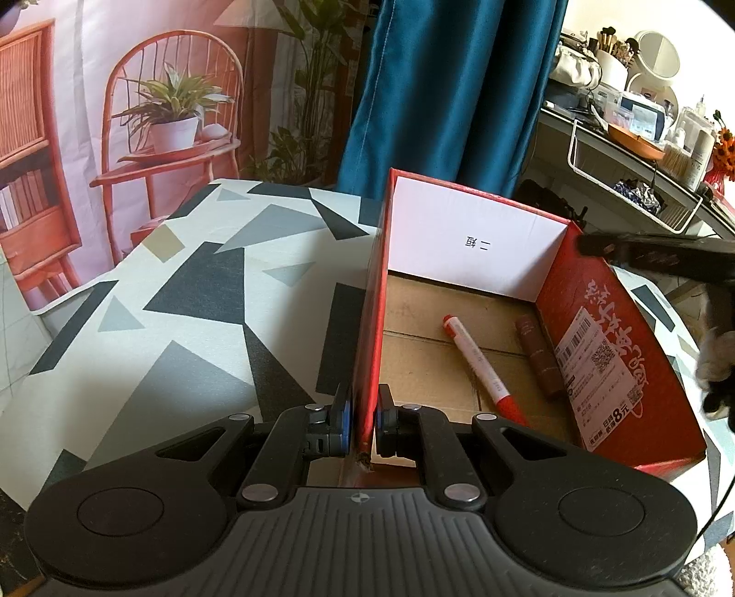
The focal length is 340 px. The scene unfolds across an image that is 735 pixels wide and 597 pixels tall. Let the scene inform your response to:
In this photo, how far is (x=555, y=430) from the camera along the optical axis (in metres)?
0.26

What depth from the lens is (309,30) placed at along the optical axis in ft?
2.55

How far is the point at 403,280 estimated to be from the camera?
387mm

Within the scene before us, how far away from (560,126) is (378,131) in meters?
0.42

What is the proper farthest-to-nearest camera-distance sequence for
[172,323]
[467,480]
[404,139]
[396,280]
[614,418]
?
[404,139]
[396,280]
[172,323]
[614,418]
[467,480]

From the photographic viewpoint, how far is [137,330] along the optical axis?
0.859 ft

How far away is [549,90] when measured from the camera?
58.2 cm

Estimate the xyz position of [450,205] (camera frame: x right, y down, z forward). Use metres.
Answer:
(0.092, -0.108, 0.335)

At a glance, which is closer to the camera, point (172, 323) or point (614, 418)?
point (614, 418)

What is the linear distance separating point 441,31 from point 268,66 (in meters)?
0.60

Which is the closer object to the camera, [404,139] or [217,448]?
[217,448]

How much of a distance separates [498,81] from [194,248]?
0.55m

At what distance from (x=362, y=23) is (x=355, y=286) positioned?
1123 millimetres

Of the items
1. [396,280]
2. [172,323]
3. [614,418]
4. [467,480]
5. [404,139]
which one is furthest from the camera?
[404,139]

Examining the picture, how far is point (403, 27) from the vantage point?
1.225 feet

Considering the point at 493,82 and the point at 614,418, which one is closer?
the point at 614,418

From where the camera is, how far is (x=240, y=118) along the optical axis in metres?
0.80

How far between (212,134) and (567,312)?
88.9cm

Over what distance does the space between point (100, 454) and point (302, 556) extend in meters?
0.23

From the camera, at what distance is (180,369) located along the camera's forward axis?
0.24 meters

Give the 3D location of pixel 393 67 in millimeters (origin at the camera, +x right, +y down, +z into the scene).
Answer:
(49, -365, 423)

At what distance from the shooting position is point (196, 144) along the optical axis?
2.443 ft

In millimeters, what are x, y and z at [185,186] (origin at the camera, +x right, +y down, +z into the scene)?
(-465, -329, 787)
